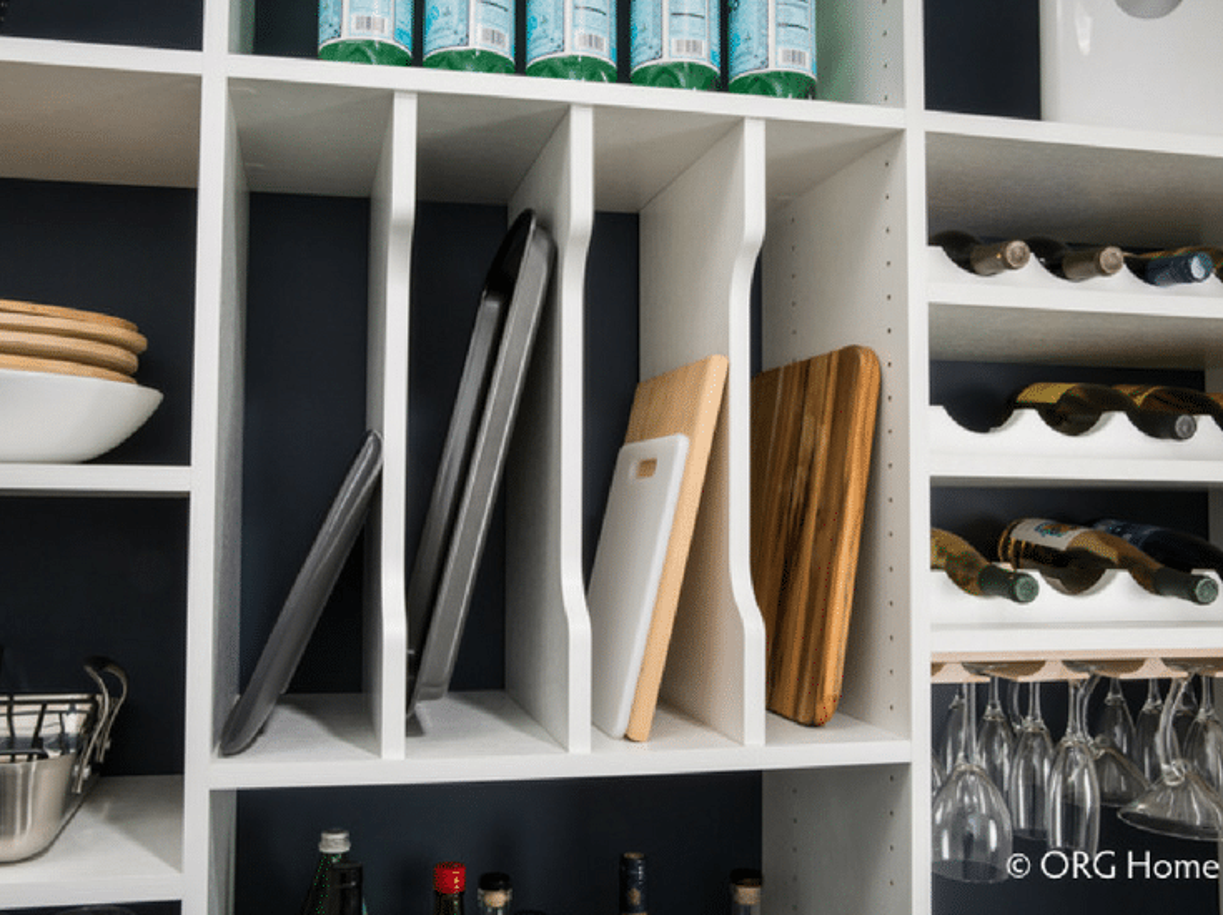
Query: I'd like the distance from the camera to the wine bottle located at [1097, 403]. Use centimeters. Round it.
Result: Approximately 183 cm.
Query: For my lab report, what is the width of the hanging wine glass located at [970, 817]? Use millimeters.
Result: Approximately 72 mm.
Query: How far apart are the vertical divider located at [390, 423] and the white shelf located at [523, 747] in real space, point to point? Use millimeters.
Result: Approximately 290 mm.
